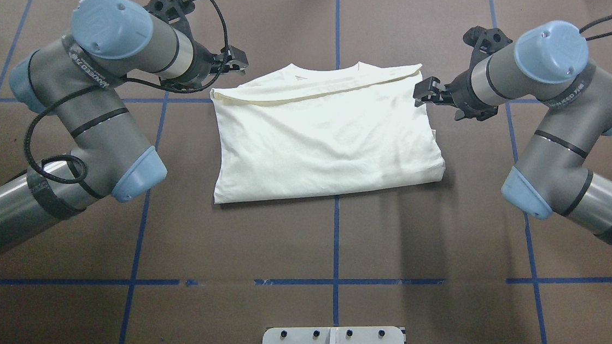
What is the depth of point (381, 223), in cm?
79.6
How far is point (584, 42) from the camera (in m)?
0.477
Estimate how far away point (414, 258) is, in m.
0.773
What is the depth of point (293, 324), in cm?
72.4
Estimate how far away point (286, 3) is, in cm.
99.4
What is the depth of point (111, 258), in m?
0.765
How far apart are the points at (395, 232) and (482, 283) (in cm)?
19.6
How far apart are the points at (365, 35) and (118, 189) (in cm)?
67.5
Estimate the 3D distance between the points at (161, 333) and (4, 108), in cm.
64.5
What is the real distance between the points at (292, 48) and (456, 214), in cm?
54.9
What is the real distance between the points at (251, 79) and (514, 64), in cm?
61.5
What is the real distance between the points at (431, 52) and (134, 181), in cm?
71.7
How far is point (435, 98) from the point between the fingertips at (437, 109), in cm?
7.7
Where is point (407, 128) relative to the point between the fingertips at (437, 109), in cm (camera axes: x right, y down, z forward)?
-4.9, 3.5, 7.3
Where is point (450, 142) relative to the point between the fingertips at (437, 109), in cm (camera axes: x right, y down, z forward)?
5.0, 6.7, 8.6
